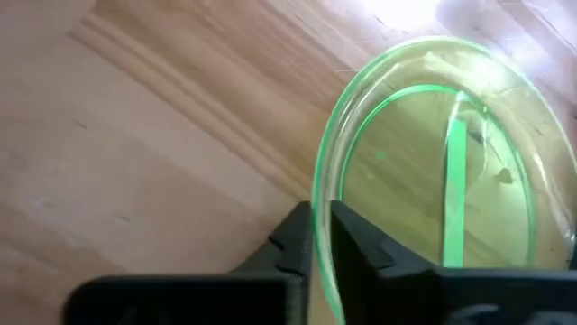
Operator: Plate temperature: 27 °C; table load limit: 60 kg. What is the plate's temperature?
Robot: 27 °C
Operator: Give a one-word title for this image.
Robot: Plate
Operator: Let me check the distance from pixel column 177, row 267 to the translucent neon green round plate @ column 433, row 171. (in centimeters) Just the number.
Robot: 12.0
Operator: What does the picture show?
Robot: A black gripper is at the edge of a see-through yellow-green plate on a wooden surface.
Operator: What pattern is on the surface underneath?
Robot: Wood grain
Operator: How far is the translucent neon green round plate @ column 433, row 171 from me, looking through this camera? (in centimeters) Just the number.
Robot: 14.2
